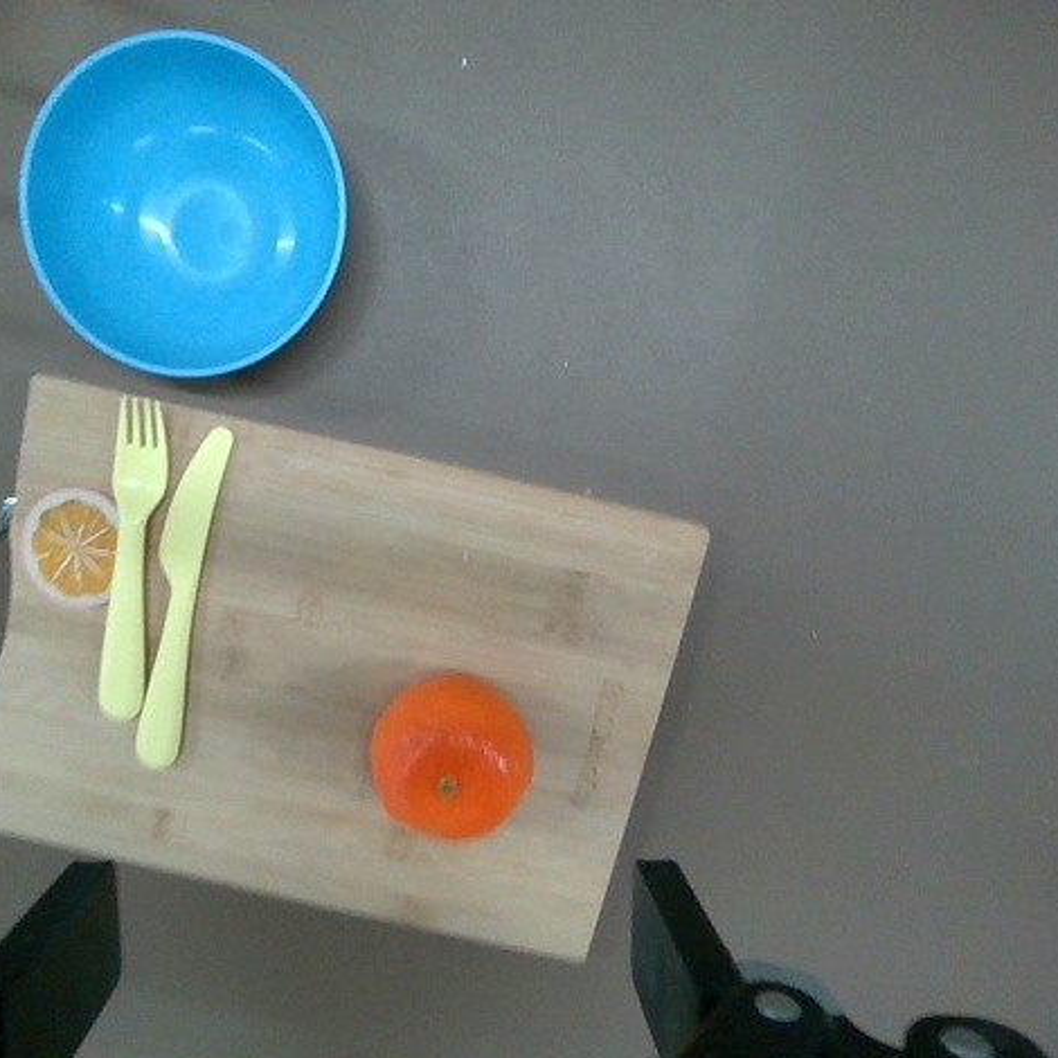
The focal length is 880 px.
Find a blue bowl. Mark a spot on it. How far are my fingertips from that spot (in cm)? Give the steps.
Where the fingertips would meet: pixel (378, 879), depth ≈ 16.4 cm
Blue bowl: pixel (183, 181), depth ≈ 39.5 cm
Forward = object depth − fingertip depth = 39.5 − 16.4 = 23.1 cm
Right of the fingertips ≈ -10.3 cm
Down from the fingertips ≈ -23.0 cm
Distance = √(forward² + right² + down²) = √(23.1² + (-10.3)² + (-23.0)²) = 34.2 cm
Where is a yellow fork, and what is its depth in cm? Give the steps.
Pixel: (142, 449)
Edge pixels: (124, 719), (145, 398)
Span in the image = √((145 − 124)² + (719 − 398)²) = 322 px
Physical span ≈ 16.0 cm
Depth = focal length × physical span / span in the image = 880 × 16.0 / 322 = 43.7 cm
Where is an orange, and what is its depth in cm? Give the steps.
Pixel: (453, 752)
Edge pixels: (451, 674), (451, 838)
Span in the image = 838 − 674 = 164 px
Physical span ≈ 7.4 cm
Depth = focal length × physical span / span in the image = 880 × 7.4 / 164 = 39.7 cm
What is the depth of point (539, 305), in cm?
41.4
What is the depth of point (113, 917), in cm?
15.0
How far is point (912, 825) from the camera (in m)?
0.455
